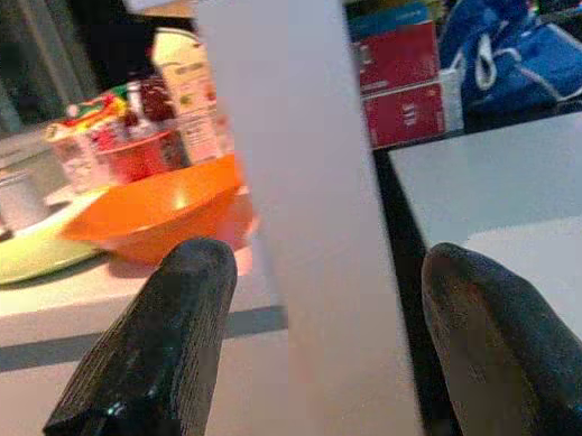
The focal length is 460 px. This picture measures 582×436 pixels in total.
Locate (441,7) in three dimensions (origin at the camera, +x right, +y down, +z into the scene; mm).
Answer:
(315, -442, 957)

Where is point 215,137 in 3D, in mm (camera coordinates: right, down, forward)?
(-110, -118, 672)

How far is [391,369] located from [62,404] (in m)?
0.36

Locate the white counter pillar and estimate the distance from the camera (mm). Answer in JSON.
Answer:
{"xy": [299, 177], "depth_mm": 324}

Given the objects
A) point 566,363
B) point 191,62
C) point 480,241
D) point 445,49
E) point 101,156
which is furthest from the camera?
point 445,49

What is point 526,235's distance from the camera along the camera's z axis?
18.41 inches

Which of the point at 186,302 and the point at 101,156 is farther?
the point at 101,156

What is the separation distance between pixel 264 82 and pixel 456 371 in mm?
253

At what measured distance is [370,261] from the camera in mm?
346

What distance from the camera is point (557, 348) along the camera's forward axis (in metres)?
0.06

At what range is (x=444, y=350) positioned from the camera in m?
0.10

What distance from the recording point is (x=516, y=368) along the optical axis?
0.208 feet

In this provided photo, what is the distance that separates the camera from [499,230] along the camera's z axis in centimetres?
49.3

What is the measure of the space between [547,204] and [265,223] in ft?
1.17

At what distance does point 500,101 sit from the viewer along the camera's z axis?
898mm

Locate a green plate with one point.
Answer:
(20,259)

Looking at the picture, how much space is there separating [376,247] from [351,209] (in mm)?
36

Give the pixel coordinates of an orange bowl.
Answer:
[159,209]

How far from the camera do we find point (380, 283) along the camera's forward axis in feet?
1.16

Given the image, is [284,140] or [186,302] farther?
[284,140]
